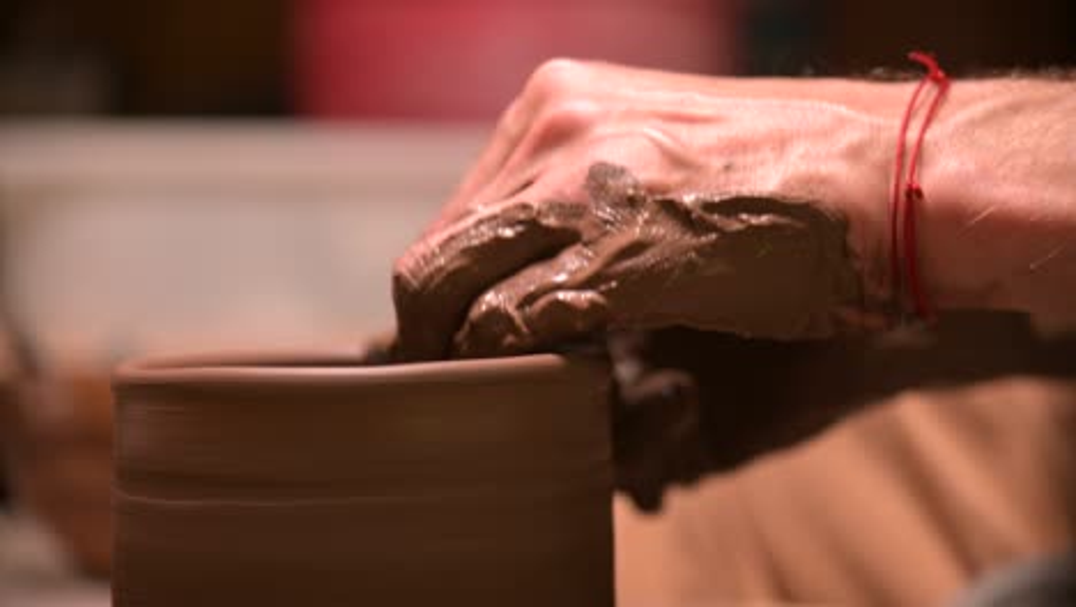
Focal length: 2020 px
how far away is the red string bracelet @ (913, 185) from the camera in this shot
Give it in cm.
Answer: ~48.9 centimetres
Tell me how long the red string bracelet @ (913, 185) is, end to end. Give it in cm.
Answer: ~6.3 centimetres
